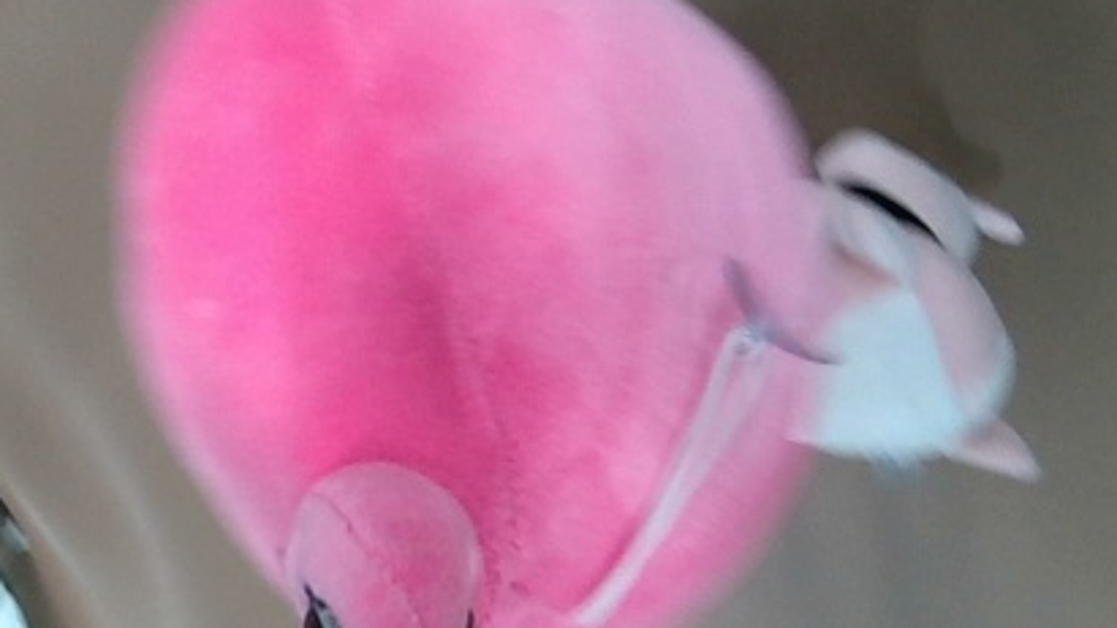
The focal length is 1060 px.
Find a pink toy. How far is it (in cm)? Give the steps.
Location: (471, 265)
Opposite edges: (190, 467), (824, 261)
Size in pixels = √((824 - 190)² + (467 - 261)²) = 667 px
True size ≈ 11.9 cm
Distance = focal length × true size / size in pixels = 1060 × 11.9 / 667 = 18.9 cm
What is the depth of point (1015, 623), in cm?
70.3
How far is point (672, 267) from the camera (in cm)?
18.3
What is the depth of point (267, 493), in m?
0.168
